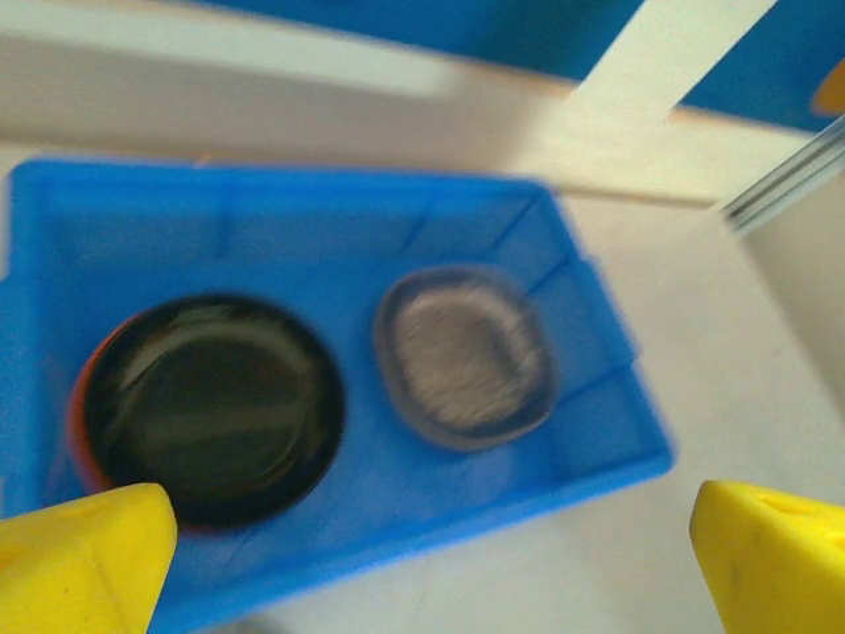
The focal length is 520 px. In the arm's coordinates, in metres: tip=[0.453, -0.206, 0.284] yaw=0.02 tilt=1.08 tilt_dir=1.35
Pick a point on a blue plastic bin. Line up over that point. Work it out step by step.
Blue plastic bin: pixel (112, 241)
Where the gripper would land: (279, 591)
Gap right in the image ≈ -0.123 m
Gap up in the image ≈ 0.195 m
Image right, in the arm's axes = (cos(yaw), sin(yaw)) = (cos(0.02), sin(0.02)) = (1.000, 0.020)
Image up, in the arm's axes = (-sin(yaw), cos(yaw)) = (-0.020, 1.000)
Move = gap right × image right + gap up × image up = -0.123 × (1.000, 0.020) + 0.195 × (-0.020, 1.000) = (-0.127, 0.193) m
Goal = tip + move = (0.453, -0.206) + (-0.127, 0.193) = (0.326, -0.013) m
Length of the move = √((-0.127)² + 0.193²) = 0.231 m
Lined up before moving (within 0.02 m)? 0.231 ≥ 0.02, so no
